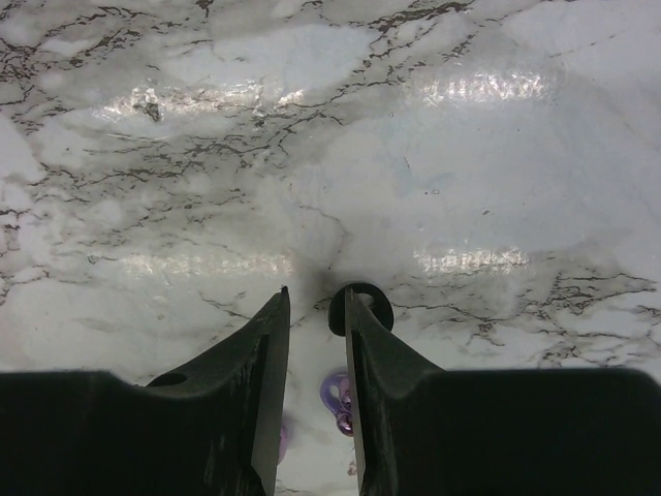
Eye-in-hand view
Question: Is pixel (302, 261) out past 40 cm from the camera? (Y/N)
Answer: N

